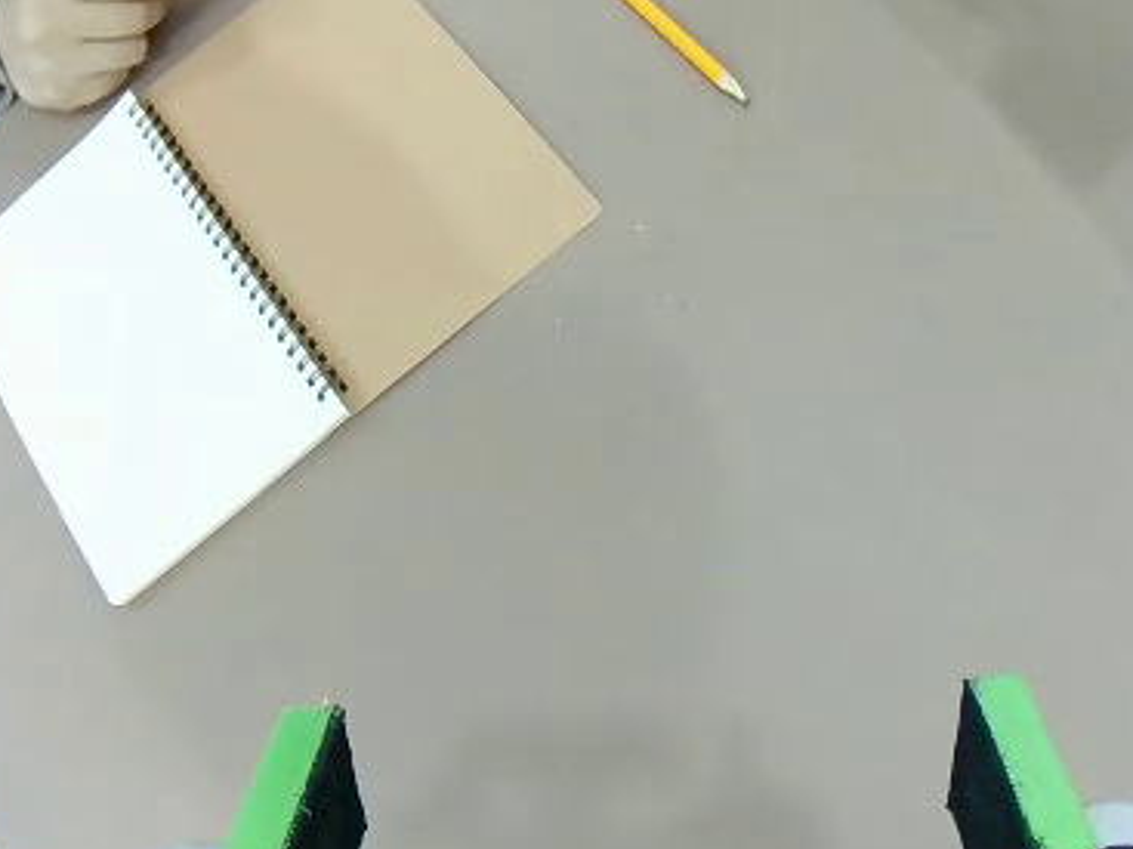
> In this image, is the paper at (399, 196) narrower than 0.09 m?
no
> How far is the paper at (399, 196) from me, looking through this camera in m?
0.486 m
